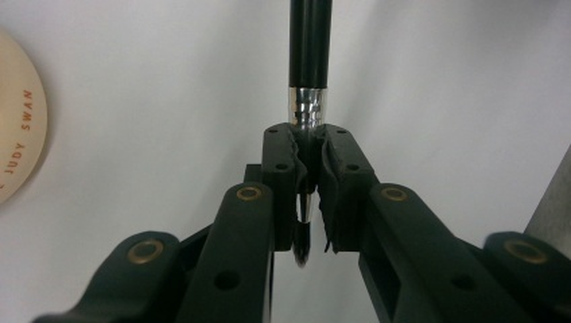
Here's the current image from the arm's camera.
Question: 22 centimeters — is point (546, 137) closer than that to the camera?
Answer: Yes

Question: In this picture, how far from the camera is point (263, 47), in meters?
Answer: 0.147 meters

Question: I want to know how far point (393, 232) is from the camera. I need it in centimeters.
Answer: 6.4 centimeters

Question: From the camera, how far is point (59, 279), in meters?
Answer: 0.146 meters

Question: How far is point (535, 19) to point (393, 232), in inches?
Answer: 6.2 inches

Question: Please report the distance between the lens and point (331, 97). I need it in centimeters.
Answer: 14.7 centimeters

